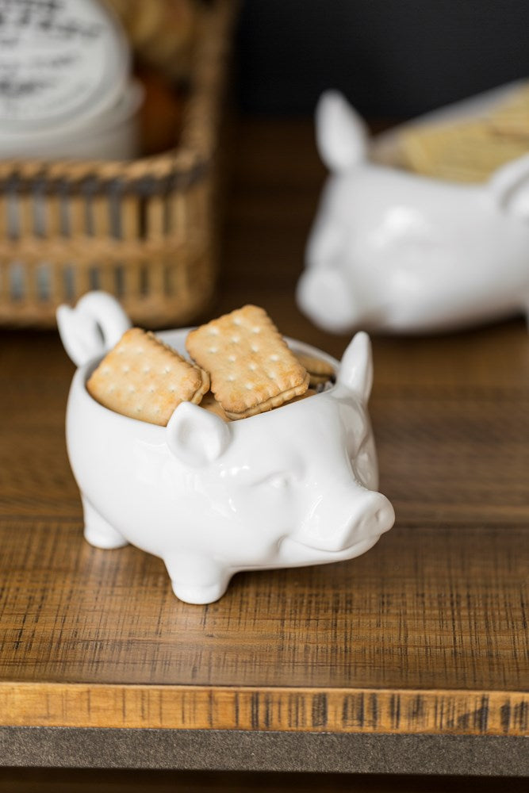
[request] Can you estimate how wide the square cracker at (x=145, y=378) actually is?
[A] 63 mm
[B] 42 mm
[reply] B
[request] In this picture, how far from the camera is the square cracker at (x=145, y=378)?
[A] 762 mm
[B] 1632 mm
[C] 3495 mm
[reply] A
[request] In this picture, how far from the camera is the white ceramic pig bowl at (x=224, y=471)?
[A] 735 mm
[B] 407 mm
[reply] A
